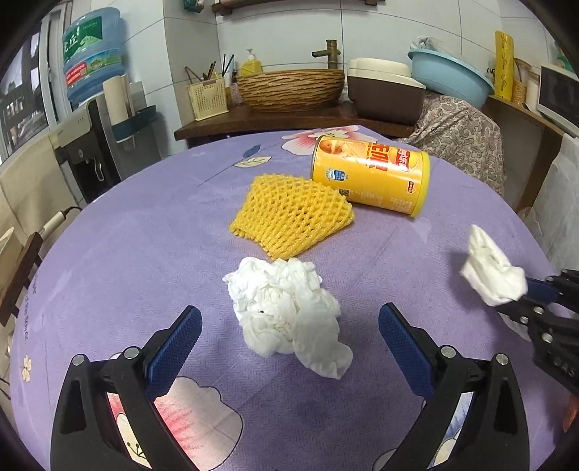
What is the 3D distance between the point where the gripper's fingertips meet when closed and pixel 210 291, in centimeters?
6.6

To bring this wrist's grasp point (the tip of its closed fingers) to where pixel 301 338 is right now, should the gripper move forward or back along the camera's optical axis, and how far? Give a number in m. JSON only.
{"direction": "back", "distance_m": 0.021}

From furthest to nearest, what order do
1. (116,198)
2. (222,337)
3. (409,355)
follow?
(116,198)
(222,337)
(409,355)

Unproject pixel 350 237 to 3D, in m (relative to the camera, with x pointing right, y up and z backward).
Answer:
(0.052, 0.005, -0.190)

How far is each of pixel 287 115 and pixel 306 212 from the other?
524mm

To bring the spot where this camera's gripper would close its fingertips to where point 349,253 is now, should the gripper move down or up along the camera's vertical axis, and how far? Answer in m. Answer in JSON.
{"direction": "up", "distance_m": 0.027}

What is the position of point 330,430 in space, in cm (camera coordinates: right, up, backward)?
(2.2, -10.3, -8.9)

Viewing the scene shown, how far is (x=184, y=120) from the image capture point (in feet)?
2.229

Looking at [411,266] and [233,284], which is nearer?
[233,284]

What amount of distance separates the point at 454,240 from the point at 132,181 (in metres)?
0.458

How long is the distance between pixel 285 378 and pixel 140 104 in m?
0.958

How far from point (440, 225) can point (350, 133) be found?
0.225 metres

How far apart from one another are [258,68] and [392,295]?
3.463ft

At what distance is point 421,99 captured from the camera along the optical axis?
439mm

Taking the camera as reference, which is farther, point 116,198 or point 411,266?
point 116,198

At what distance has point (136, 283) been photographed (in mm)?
162

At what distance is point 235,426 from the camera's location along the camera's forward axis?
3.63 inches

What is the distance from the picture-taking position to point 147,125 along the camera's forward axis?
57.6 cm

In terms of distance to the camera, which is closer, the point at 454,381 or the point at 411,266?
the point at 454,381

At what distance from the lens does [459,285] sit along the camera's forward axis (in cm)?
14.6

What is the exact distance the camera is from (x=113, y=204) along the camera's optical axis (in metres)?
0.253

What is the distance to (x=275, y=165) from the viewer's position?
0.900 ft

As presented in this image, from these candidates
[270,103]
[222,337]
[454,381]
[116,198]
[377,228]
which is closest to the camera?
[454,381]

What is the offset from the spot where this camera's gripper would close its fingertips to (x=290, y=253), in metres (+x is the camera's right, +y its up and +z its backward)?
(0.000, 0.027, -0.044)

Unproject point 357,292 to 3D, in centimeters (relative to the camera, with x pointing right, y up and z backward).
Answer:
(4.8, -3.5, -15.3)

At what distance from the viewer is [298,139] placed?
1.076 ft
